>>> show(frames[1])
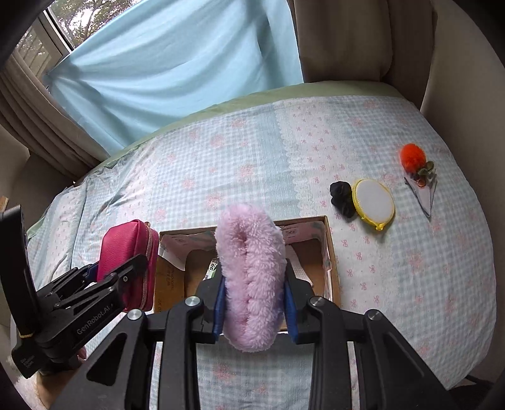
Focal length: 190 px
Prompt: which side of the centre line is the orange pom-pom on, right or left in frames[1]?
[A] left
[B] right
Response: B

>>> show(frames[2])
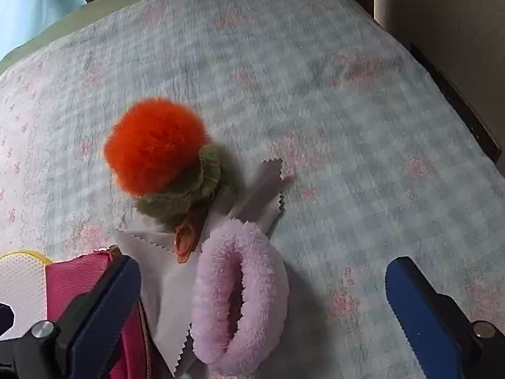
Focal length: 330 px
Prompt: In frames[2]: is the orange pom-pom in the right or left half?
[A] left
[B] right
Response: A

